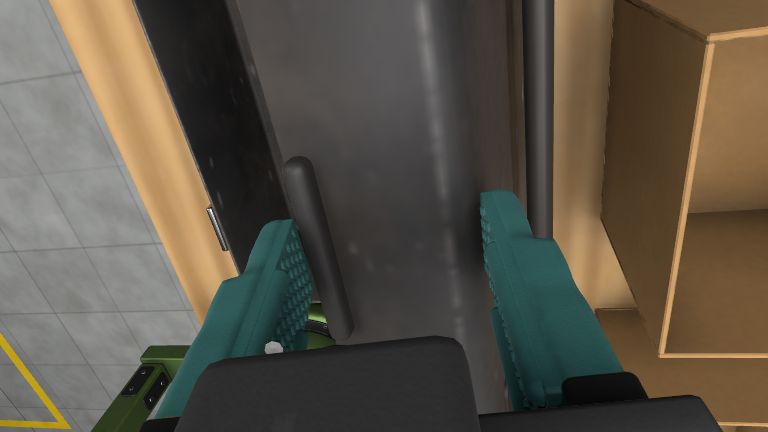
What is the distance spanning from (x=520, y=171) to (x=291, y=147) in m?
0.173

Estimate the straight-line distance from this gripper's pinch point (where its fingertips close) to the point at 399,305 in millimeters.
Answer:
23

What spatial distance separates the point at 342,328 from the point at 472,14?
0.354 feet

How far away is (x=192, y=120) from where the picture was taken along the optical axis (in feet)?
1.296

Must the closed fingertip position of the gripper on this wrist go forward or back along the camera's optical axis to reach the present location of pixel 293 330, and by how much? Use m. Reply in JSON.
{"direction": "back", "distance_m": 0.022}

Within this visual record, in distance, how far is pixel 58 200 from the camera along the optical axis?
5.466 feet

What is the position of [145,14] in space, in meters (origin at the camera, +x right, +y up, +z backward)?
(-0.170, 0.144, -0.348)

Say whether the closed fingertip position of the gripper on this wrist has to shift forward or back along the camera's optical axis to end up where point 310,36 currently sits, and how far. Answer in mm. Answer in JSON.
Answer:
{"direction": "back", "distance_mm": 34}

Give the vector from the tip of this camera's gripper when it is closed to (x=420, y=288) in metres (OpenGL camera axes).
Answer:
(0.009, -0.015, 0.000)

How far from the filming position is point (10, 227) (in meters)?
1.769

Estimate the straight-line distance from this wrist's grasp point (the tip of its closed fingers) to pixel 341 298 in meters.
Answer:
0.027

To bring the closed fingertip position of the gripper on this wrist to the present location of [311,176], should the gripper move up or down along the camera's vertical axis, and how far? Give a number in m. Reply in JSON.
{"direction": "up", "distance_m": 0.020}

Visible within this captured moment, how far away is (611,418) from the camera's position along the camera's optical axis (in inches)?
2.60

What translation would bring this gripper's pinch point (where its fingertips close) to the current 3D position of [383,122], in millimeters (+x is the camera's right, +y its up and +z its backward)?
(-3, 33, 27)

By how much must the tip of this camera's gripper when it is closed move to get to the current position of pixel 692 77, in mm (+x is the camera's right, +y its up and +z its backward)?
(160, 81, -99)

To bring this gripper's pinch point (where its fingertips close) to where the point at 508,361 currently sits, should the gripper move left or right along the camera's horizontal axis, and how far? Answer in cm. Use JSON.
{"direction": "right", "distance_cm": 2.8}

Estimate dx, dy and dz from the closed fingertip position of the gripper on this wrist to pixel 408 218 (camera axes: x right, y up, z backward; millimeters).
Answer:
(5, 8, 13)

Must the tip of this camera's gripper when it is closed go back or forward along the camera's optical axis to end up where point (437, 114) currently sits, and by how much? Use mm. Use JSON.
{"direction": "back", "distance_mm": 30}

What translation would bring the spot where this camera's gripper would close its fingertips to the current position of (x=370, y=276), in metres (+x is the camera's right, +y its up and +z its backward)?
(-0.007, -0.012, -0.003)
